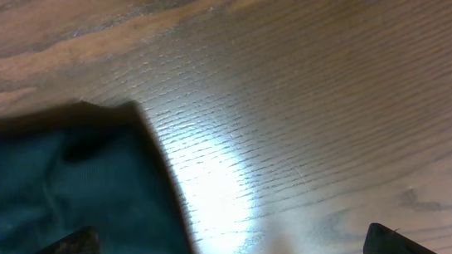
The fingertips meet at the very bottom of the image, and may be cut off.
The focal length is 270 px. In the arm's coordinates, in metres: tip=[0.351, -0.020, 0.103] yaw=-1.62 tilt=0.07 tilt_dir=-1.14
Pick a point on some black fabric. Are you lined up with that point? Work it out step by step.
Black fabric: at (60, 181)
Going straight down, the gripper lands at: (220, 135)
Offset right in the picture: about -0.118 m
Offset up in the picture: about -0.030 m
Picture right, in the arm's axes = (cos(yaw), sin(yaw)) = (cos(-1.62), sin(-1.62)) = (-0.049, -0.999)
Picture up, in the arm's axes = (-sin(yaw), cos(yaw)) = (0.999, -0.049)
Move = offset right * picture right + offset up * picture up = -0.118 * (-0.049, -0.999) + (-0.030) * (0.999, -0.049) = (-0.024, 0.119) m
New position = tip + move = (0.351, -0.020) + (-0.024, 0.119) = (0.327, 0.099) m
Distance to move = sqrt((-0.024)^2 + 0.119^2) = 0.121 m
Lined up (within 0.02 m)? 0.121 >= 0.02, so no
